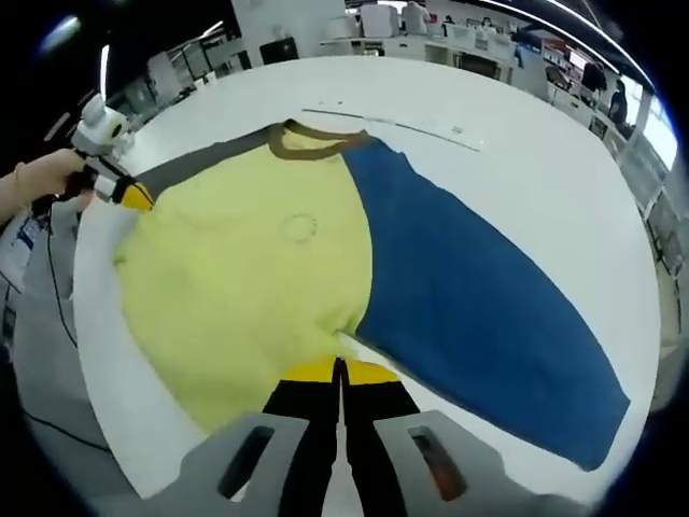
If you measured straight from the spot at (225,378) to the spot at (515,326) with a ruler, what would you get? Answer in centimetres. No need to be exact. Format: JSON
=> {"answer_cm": 20}
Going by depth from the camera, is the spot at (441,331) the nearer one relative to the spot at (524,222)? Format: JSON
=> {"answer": true}
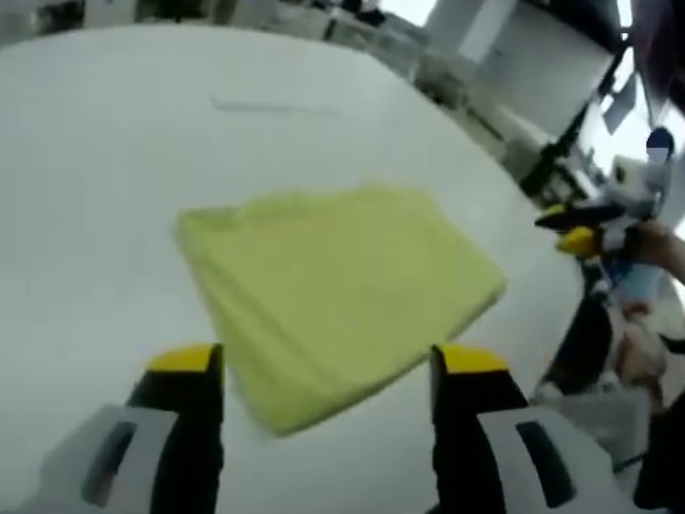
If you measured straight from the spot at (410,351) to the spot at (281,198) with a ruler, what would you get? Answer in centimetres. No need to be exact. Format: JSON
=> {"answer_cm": 21}
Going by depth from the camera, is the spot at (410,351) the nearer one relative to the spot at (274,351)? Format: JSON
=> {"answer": false}
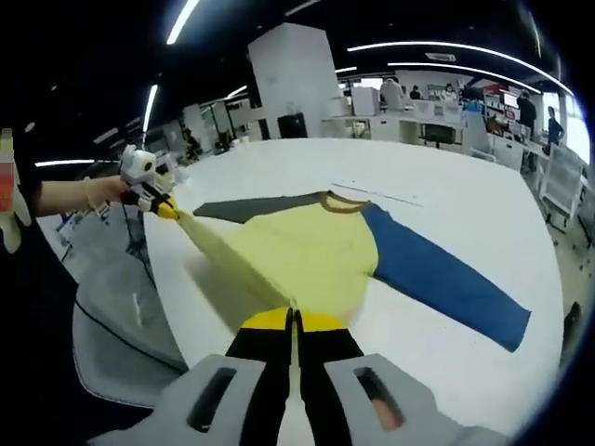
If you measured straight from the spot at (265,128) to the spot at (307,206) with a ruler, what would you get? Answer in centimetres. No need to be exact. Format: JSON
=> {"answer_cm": 362}
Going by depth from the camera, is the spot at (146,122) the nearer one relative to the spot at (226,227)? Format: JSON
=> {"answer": false}
